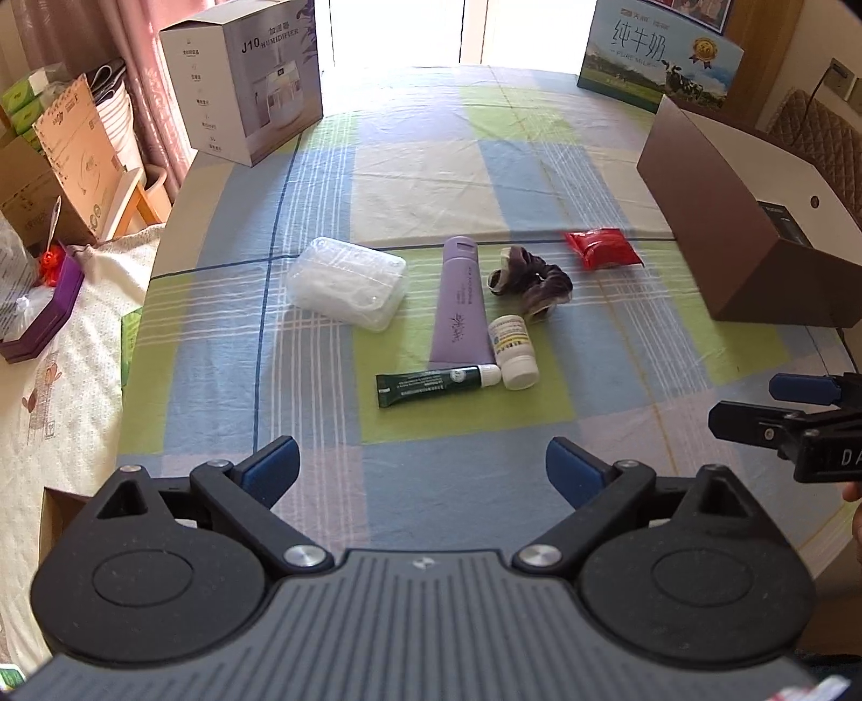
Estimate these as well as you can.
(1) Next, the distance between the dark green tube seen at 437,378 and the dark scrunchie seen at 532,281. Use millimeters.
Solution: About 105 millimeters.
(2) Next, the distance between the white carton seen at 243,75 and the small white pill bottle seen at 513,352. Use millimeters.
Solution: About 376 millimeters.
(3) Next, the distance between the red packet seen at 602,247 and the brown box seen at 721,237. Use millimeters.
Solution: About 129 millimeters.
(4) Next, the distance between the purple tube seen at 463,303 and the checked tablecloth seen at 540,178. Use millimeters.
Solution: About 222 millimeters.
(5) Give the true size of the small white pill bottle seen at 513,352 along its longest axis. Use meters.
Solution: It comes to about 0.054 meters.
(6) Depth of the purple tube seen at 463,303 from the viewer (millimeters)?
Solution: Looks like 296 millimeters.
